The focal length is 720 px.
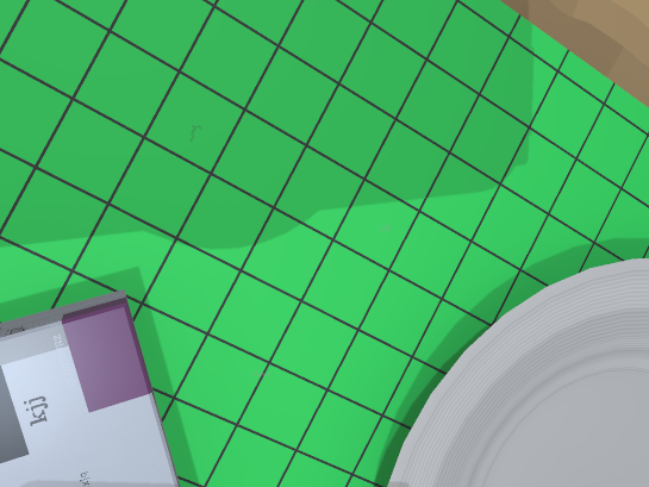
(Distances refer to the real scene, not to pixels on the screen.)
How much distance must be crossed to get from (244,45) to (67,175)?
0.192ft

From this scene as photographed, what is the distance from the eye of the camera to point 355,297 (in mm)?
214

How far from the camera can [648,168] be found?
0.24 metres

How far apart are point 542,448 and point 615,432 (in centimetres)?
2.8

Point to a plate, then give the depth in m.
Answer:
(563,413), 0.235 m

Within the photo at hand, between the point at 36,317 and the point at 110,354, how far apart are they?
0.079 ft

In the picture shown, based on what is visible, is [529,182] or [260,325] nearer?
[260,325]

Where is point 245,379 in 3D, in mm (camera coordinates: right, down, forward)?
(-23, 39, 207)

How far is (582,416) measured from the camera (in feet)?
0.78

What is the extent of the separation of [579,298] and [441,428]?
2.27 inches

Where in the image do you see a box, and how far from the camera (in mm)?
[66,423], 173 mm

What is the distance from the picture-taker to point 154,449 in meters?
0.18

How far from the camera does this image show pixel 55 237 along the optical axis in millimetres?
189

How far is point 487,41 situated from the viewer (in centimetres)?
21.9

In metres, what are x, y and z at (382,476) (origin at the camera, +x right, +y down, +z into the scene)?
(0.018, 0.072, 0.223)

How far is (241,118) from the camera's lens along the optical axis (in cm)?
20.0

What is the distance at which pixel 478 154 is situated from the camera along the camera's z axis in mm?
221
